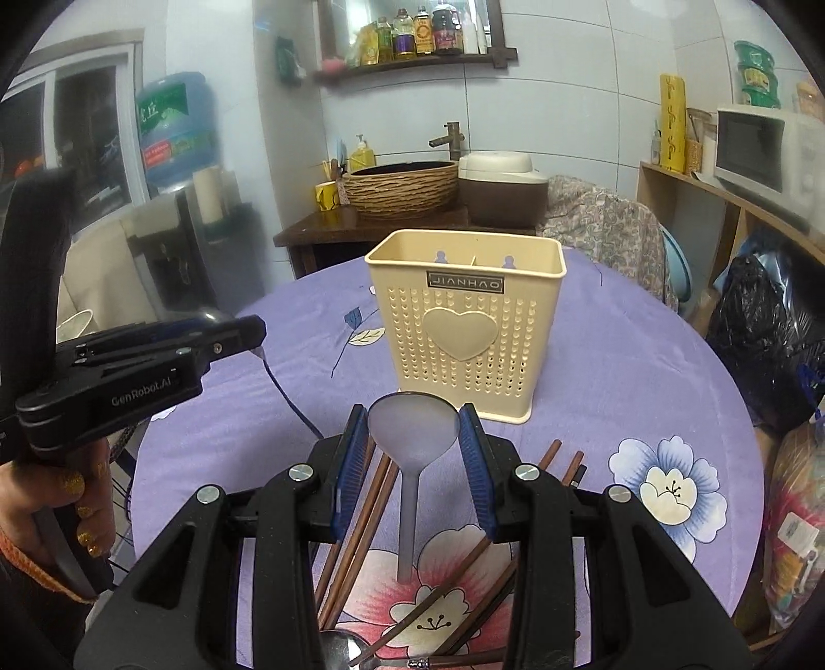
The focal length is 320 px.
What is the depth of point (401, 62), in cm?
81.4
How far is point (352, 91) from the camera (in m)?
0.97
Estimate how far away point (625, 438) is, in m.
0.24
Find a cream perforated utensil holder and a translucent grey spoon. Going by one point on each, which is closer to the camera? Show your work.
Cream perforated utensil holder: at (465, 303), depth ≈ 21.7 cm
Translucent grey spoon: at (413, 426), depth ≈ 12.1 cm
Comparison: 12.1 < 21.7
Closer: translucent grey spoon
